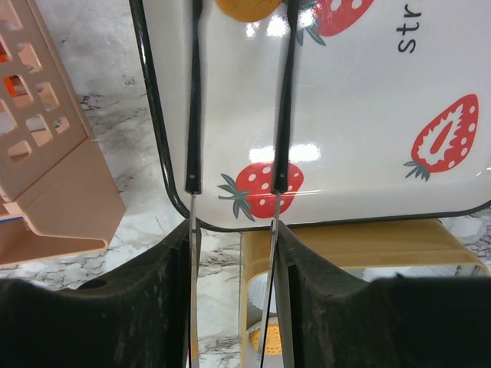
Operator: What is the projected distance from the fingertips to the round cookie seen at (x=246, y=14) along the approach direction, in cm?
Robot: 10.5 centimetres
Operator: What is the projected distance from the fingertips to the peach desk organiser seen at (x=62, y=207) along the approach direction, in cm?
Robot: 1.4 centimetres
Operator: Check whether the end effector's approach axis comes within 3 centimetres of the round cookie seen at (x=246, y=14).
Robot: No
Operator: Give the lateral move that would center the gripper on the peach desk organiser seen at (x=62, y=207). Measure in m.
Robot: Left by 0.094 metres
